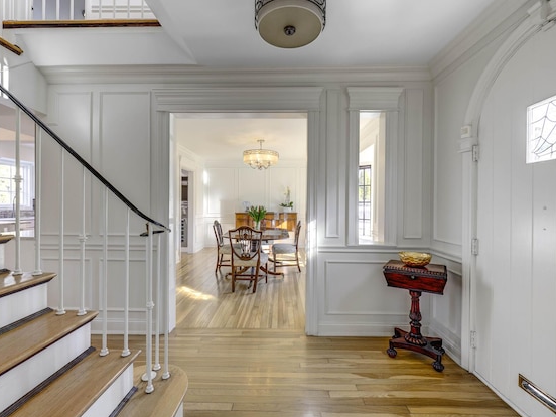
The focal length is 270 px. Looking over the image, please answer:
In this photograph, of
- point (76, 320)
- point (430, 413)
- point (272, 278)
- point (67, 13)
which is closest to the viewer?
point (76, 320)

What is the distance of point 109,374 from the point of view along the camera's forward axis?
4.46 feet

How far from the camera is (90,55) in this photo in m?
2.58

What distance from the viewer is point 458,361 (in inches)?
89.9

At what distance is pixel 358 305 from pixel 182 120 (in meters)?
3.65

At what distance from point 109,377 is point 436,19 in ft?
10.1

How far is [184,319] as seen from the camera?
3.08 metres

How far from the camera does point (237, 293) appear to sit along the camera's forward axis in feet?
13.0

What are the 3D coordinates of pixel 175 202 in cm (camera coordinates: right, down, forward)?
(-118, -6, 313)

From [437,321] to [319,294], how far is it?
113 centimetres

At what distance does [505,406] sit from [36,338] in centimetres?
277

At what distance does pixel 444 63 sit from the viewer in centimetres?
245

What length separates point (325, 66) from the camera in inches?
105

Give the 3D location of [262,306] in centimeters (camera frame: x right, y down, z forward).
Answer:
(-20, 125, 347)

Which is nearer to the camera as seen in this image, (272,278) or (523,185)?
(523,185)

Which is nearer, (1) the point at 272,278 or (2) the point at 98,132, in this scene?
(2) the point at 98,132

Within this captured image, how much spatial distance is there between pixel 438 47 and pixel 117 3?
3.19m

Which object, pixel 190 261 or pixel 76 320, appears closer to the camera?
pixel 76 320

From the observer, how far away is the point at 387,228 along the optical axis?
2.78 metres

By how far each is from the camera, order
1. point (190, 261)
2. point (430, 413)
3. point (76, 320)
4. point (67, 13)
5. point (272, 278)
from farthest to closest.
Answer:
1. point (190, 261)
2. point (272, 278)
3. point (67, 13)
4. point (430, 413)
5. point (76, 320)

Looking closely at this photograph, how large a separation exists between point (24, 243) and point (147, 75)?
2.11m

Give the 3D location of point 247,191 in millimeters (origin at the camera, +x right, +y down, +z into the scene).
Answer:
(-895, -483, 7841)

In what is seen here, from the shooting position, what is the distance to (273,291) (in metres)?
4.06
